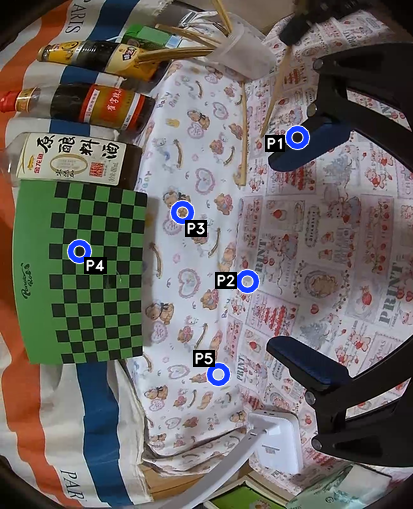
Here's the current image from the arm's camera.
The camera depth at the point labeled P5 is 27 cm.
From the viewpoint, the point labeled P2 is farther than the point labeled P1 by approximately 19 cm.
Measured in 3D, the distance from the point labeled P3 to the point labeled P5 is 25 cm.
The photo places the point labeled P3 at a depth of 23 cm.
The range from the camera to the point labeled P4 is 14 cm.
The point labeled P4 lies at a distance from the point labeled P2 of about 21 cm.
